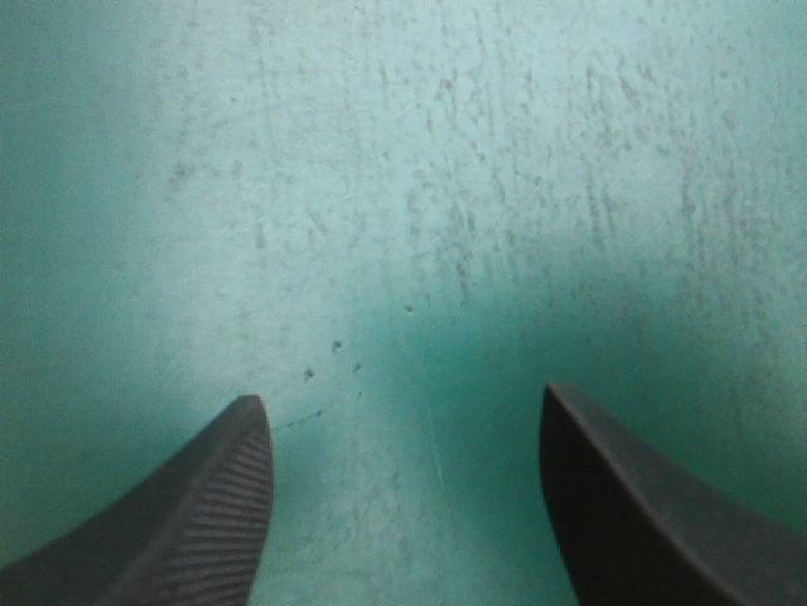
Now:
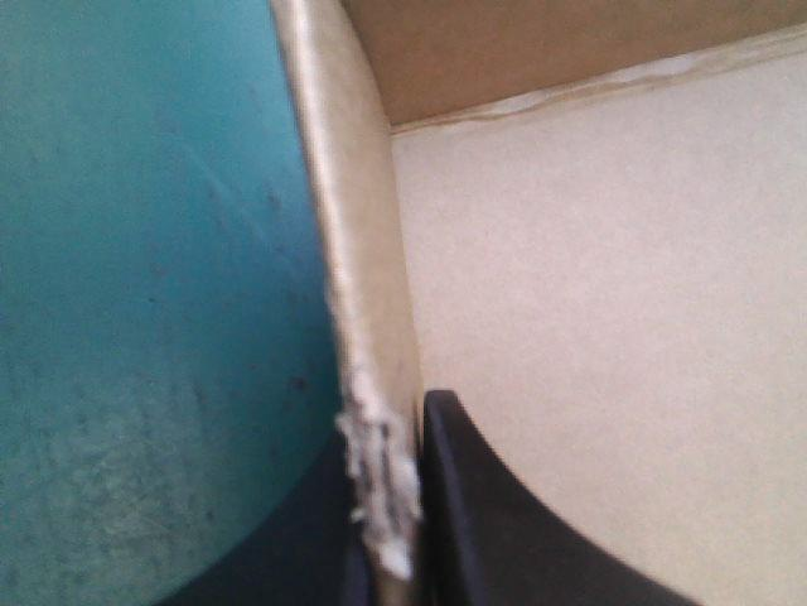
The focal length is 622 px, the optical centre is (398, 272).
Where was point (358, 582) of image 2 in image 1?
on the gripper
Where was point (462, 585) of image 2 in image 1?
on the gripper
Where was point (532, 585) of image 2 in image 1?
on the gripper
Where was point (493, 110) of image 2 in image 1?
out of view
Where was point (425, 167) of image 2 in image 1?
out of view
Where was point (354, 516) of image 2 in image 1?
on the gripper
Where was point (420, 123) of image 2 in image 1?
out of view
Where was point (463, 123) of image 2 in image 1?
out of view
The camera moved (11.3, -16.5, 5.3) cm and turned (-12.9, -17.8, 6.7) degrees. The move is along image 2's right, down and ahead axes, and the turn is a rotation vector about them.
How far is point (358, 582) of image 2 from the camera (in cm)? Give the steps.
Same point in image 1: it moves with the camera, so can't triangulate
Estimated depth ≈ 6.2 cm
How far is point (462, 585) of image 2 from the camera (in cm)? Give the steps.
Same point in image 1: it moves with the camera, so can't triangulate
Estimated depth ≈ 6.1 cm
